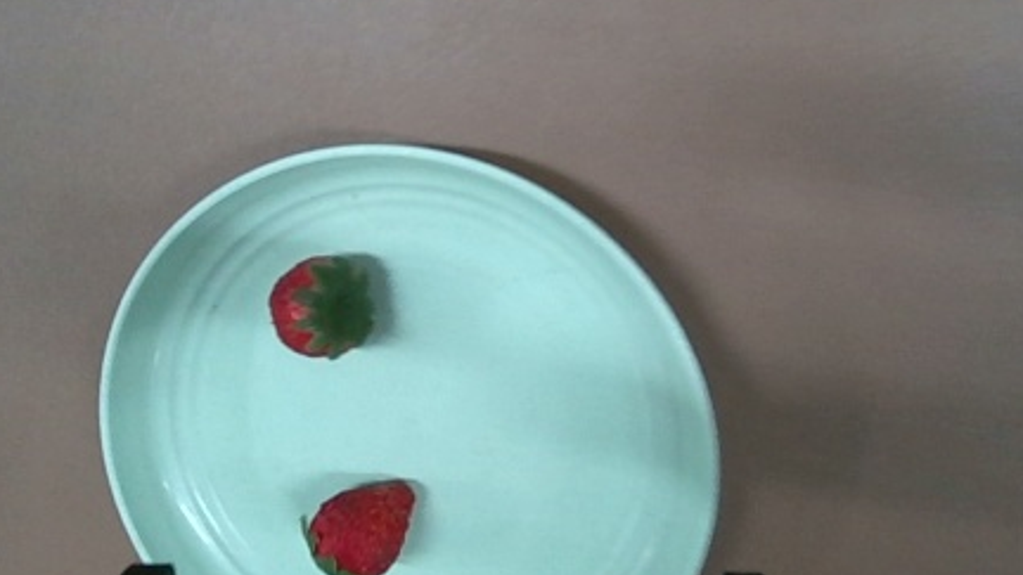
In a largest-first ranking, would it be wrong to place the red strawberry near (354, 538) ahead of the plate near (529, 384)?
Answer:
Yes.
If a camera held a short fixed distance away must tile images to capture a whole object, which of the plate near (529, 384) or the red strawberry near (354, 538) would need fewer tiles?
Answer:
The red strawberry.
